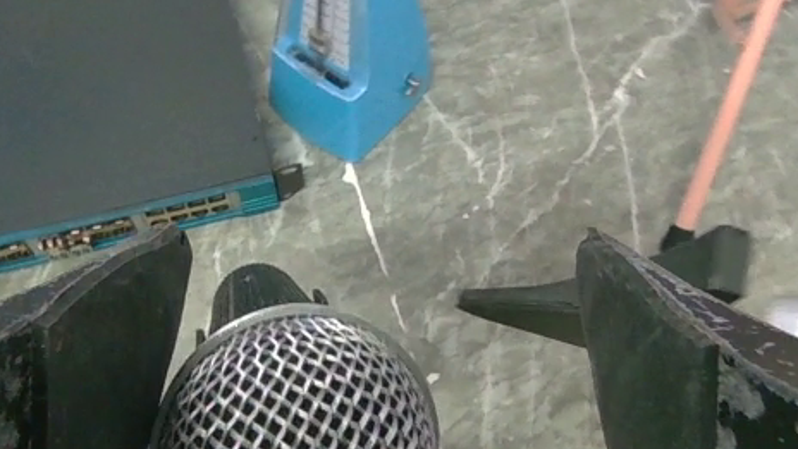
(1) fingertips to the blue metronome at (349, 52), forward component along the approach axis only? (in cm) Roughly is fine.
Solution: 29 centimeters
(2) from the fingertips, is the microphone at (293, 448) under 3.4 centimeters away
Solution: nope
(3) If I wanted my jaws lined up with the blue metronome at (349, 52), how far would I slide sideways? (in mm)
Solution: left: 38 millimeters
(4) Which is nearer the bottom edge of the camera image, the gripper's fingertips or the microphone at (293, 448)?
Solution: the microphone at (293, 448)
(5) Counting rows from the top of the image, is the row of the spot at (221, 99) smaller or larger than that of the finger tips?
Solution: smaller
